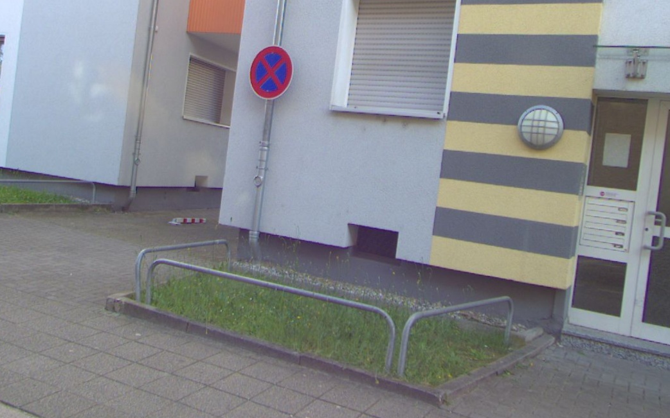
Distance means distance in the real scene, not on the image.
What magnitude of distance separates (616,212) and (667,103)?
41.1 inches

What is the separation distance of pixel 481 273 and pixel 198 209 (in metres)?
9.52

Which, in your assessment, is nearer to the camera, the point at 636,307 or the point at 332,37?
the point at 636,307

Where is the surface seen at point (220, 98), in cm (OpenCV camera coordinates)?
(-279, -259, 1510)

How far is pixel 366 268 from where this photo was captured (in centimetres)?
692

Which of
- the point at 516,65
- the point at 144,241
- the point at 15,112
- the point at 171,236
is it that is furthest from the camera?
the point at 15,112

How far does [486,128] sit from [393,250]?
1.63m

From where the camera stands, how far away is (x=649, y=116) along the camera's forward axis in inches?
239

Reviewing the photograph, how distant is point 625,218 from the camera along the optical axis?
618 centimetres

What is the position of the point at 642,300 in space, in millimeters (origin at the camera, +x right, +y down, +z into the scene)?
(2778, 796, 6123)

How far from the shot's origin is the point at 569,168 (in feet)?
19.4

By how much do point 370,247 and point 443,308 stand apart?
106cm

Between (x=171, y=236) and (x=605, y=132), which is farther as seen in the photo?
(x=171, y=236)

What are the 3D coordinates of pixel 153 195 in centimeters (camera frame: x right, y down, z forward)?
(-377, -27, 1292)

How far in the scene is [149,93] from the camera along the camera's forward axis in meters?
12.0

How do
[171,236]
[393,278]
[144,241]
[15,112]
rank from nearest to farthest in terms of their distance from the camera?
[393,278]
[144,241]
[171,236]
[15,112]

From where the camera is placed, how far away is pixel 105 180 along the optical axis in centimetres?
1162

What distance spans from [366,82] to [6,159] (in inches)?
353

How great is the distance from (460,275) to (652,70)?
2460mm

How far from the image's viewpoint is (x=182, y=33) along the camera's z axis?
12689 millimetres

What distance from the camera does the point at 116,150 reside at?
454 inches

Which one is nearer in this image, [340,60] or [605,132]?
[605,132]

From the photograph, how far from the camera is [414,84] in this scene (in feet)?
22.3
